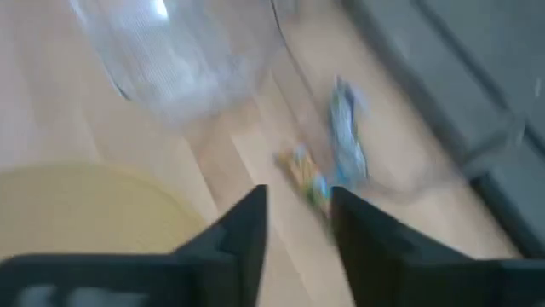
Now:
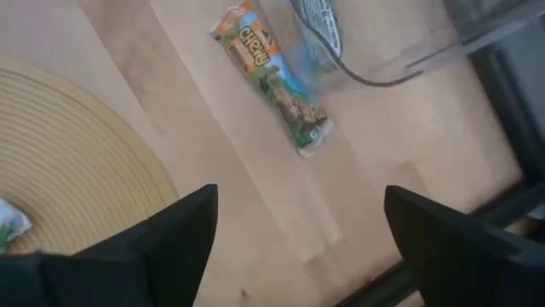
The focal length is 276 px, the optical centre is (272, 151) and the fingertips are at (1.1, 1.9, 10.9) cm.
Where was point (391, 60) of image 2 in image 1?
[403, 181]
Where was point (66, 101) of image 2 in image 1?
[164, 201]
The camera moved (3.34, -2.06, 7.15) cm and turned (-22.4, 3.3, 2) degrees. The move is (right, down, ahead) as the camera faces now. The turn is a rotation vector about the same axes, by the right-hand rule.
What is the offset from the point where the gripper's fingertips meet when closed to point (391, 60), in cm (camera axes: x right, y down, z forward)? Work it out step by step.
Same point in image 1: (403, 181)
Lens distortion: small
Without the rotation = (403, 181) rotated by (22.4, -3.3, -2) degrees = (387, 67)
Parallax in y = 67 − 60 = 7 px, too small to triangulate
Depth ≈ 28.1 cm
Right of the camera = (x − centre x) × depth ÷ focal length = (391 − 272) × 28.1 ÷ 276 = 12.1 cm
Down from the camera = (y − centre y) × depth ÷ focal length = (60 − 151) × 28.1 ÷ 276 = -9.3 cm
Offset = (right, down, depth) − fingertips = (12.1, -9.3, 28.1) − (1.1, 1.9, 10.9) = (11.0, -11.2, 17.2) cm
Between the fingers? no
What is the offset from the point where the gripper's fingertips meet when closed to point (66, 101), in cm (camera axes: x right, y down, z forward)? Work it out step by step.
Same point in image 1: (164, 201)
Lens distortion: small
Without the rotation = (164, 201) rotated by (22.4, -3.3, -2) degrees = (145, 96)
Parallax in x = 145 − 66 = 79 px
Pixels from centre = 145 − 272 = -127 px
Depth = (focal length × move right − pixels from centre × move ahead) ÷ parallax = (276 × 3.34 − (-127) × 7.15) ÷ 79 = (921.84 − (-908.05)) ÷ 79 = 1829.89 ÷ 79 = 23.2 cm
Right of the camera ≈ -17.6 cm
Down from the camera ≈ -4.3 cm
Offset = (right, down, depth) − fingertips = (-17.6, -4.3, 23.2) − (1.1, 1.9, 10.9) = (-18.7, -6.2, 12.3) cm
Between the fingers? no
